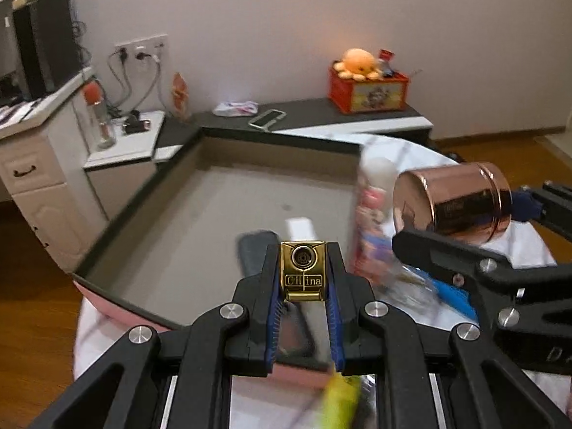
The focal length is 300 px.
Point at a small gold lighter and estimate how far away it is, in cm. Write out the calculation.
Position in the image: (302, 260)
Edges: (303, 241), (303, 301)
Span in the image = 301 - 241 = 60 px
Physical span ~ 2.2 cm
Depth = focal length * physical span / span in the image = 300 * 2.2 / 60 = 11.0 cm
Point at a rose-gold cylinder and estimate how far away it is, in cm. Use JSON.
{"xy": [462, 203], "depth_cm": 12.5}
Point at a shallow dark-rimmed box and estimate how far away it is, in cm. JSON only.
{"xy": [164, 260], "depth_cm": 29.4}
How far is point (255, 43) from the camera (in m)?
1.230
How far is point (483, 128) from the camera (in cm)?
188.4
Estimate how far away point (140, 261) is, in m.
0.289
